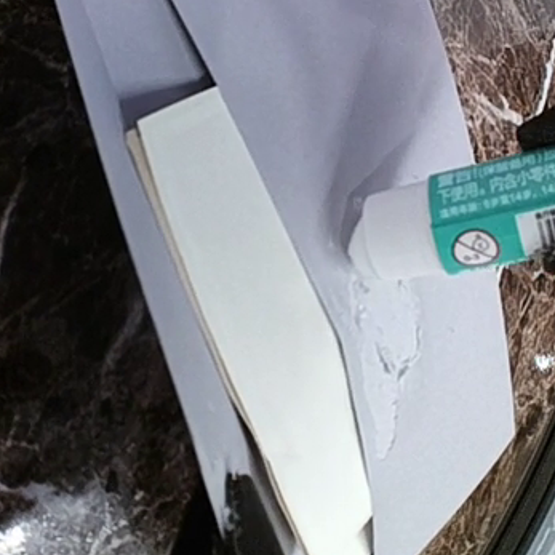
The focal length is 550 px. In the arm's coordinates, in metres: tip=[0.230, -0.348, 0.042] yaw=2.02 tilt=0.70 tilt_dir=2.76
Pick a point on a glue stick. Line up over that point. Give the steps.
Glue stick: at (506, 211)
Spot straight below the gripper: (161, 448)
Gap right in the picture ≈ 0.049 m
Gap up in the picture ≈ 0.052 m
Picture right, in the arm's axes = (cos(yaw), sin(yaw)) = (cos(2.02), sin(2.02)) = (-0.434, 0.901)
Picture up, in the arm's axes = (-sin(yaw), cos(yaw)) = (-0.901, -0.434)
Move = gap right · picture right + gap up · picture up = 0.049 · (-0.434, 0.901) + 0.052 · (-0.901, -0.434) = (-0.068, 0.022) m
Target = tip + move = (0.230, -0.348) + (-0.068, 0.022) = (0.162, -0.326) m
Length of the move = √((-0.068)² + 0.022²) = 0.071 m
Lined up already (within 0.02 m)? 0.071 ≥ 0.02, so no
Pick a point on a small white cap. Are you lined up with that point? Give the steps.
Small white cap: at (392, 245)
Spot straight below the gripper: (161, 448)
Gap right in the picture ≈ 0.043 m
Gap up in the picture ≈ 0.045 m
Picture right, in the arm's axes = (cos(yaw), sin(yaw)) = (cos(2.02), sin(2.02)) = (-0.434, 0.901)
Picture up, in the arm's axes = (-sin(yaw), cos(yaw)) = (-0.901, -0.434)
Move = gap right · picture right + gap up · picture up = 0.043 · (-0.434, 0.901) + 0.045 · (-0.901, -0.434) = (-0.059, 0.019) m
Target = tip + move = (0.230, -0.348) + (-0.059, 0.019) = (0.171, -0.329) m
Length of the move = √((-0.059)² + 0.019²) = 0.062 m
Lined up (within 0.02 m)? 0.062 ≥ 0.02, so no
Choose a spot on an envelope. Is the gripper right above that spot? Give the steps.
Envelope: at (285, 0)
Spot straight below the gripper: (161, 448)
Gap right in the picture ≈ 0.033 m
Gap up in the picture ≈ 0.105 m
Picture right, in the arm's axes = (cos(yaw), sin(yaw)) = (cos(2.02), sin(2.02)) = (-0.434, 0.901)
Picture up, in the arm's axes = (-sin(yaw), cos(yaw)) = (-0.901, -0.434)
Move = gap right · picture right + gap up · picture up = 0.033 · (-0.434, 0.901) + 0.105 · (-0.901, -0.434) = (-0.109, -0.016) m
Target = tip + move = (0.230, -0.348) + (-0.109, -0.016) = (0.121, -0.364) m
Length of the move = √((-0.109)² + (-0.016)²) = 0.110 m
Lined up (within 0.02 m)? 0.110 ≥ 0.02, so no
